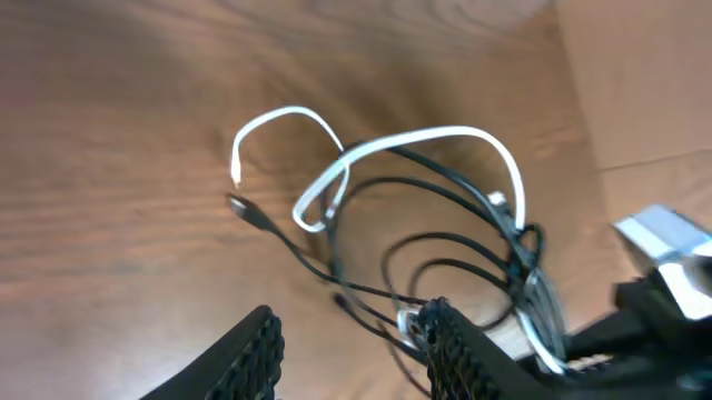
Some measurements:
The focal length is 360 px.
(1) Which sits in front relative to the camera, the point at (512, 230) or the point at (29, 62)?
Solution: The point at (512, 230)
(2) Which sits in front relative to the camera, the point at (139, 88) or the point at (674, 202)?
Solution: The point at (139, 88)
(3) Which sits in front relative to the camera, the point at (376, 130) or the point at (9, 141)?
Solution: The point at (9, 141)
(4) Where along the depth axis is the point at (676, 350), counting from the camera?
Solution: 17.6 cm
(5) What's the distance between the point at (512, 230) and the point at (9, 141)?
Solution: 33.4 cm
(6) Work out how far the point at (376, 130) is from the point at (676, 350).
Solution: 34.4 cm
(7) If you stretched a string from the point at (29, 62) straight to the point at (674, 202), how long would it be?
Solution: 101.6 cm
